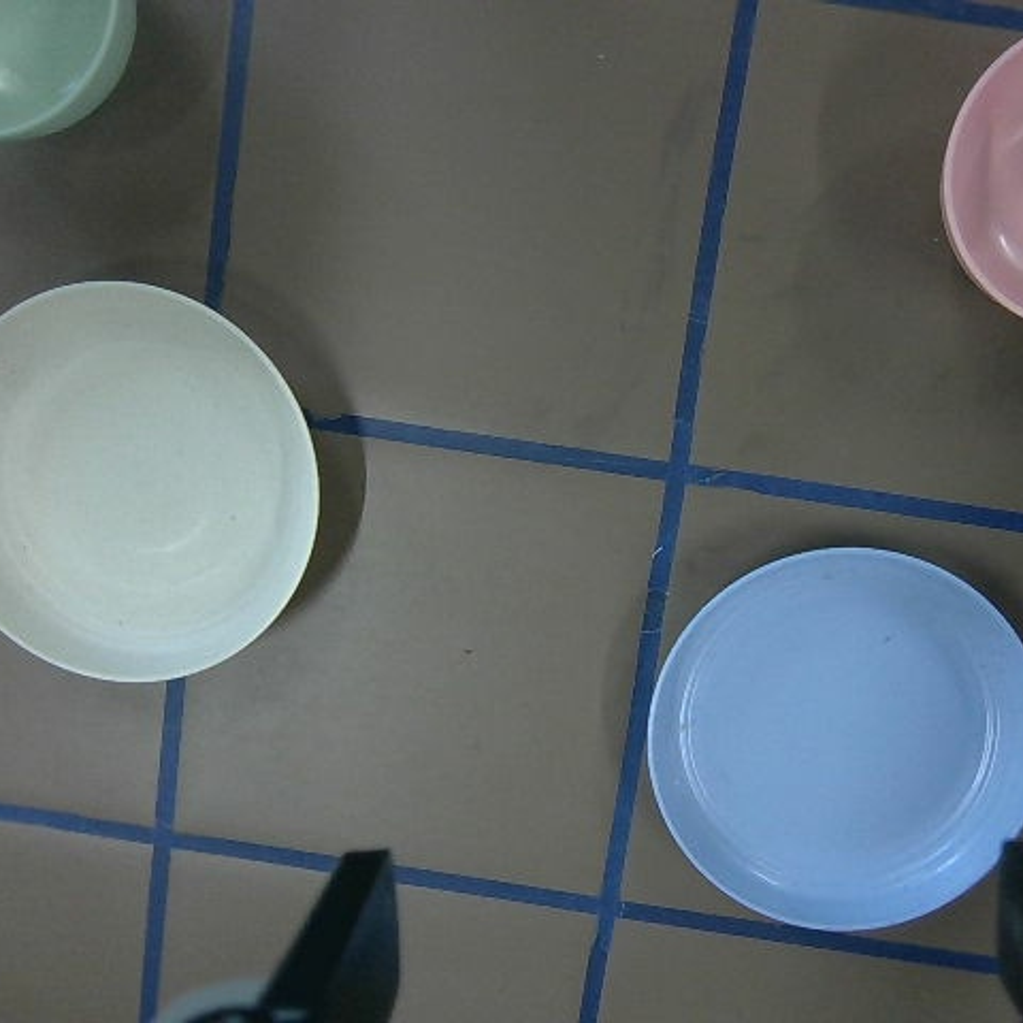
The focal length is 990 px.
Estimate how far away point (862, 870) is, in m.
0.521
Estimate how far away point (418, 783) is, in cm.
53.0
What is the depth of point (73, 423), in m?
0.505
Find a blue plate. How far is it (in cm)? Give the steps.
Pixel: (849, 725)
Edge pixels: (708, 877), (985, 599)
Size in the image = √((985 - 708)² + (877 - 599)²) = 392 px
Actual size ≈ 19.9 cm
Depth = focal length × actual size / size in the image = 990 × 19.9 / 392 = 50.3 cm
